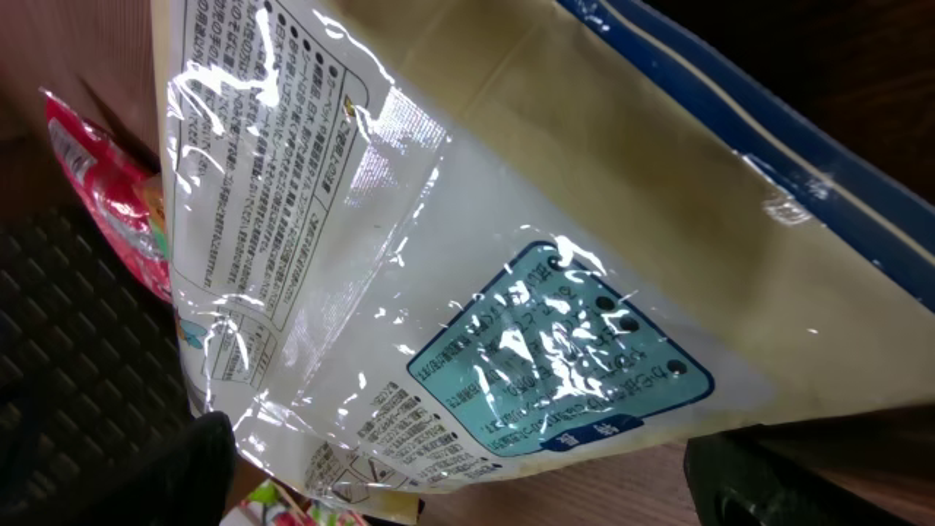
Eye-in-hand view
**If the wrist turned the camera toward the red snack bag at pixel (105, 174), would it be turning right or left?
1) left 2) right**
1)

**With col = 1 - int(2 * x / width), which index would the red snack bag at pixel (105, 174) get, column 1 or column 0?
1) column 0 2) column 1**
2)

